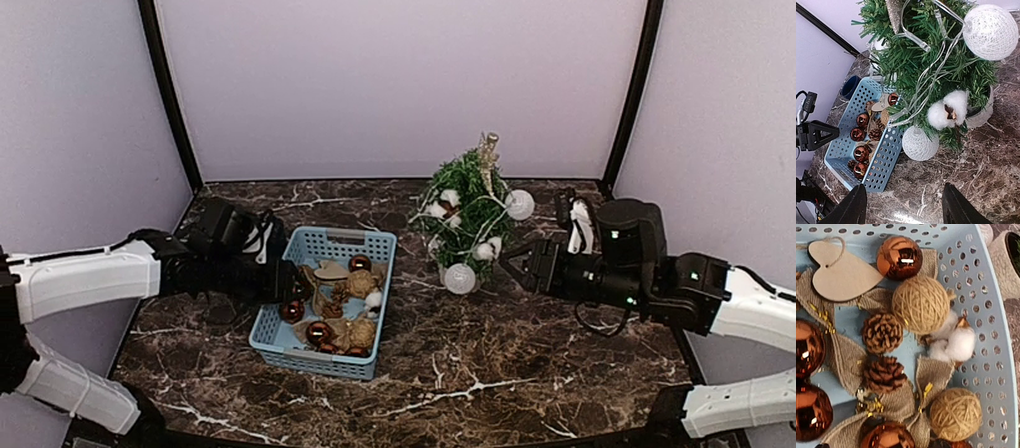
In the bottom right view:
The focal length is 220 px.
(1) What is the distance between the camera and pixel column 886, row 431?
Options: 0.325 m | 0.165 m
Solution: 0.165 m
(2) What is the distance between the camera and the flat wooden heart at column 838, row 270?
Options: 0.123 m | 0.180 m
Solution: 0.180 m
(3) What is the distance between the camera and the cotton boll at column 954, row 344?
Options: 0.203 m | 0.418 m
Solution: 0.203 m
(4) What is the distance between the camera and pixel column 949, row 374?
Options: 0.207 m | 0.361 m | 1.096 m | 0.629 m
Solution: 0.207 m
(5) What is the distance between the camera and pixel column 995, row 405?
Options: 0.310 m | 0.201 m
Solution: 0.201 m
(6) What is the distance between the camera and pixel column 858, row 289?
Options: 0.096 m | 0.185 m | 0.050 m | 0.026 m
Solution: 0.185 m
